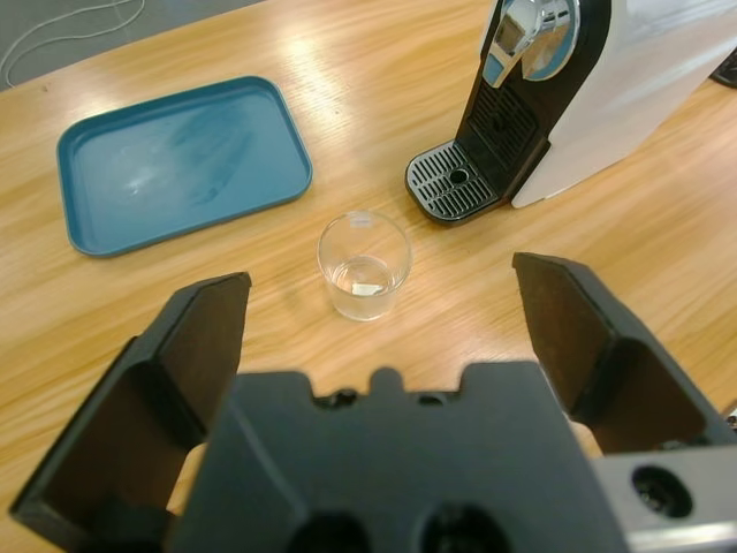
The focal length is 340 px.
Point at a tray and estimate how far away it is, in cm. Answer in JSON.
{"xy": [165, 167], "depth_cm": 35.6}
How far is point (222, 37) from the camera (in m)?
0.419
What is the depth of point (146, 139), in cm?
36.5
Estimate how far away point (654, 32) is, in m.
0.197
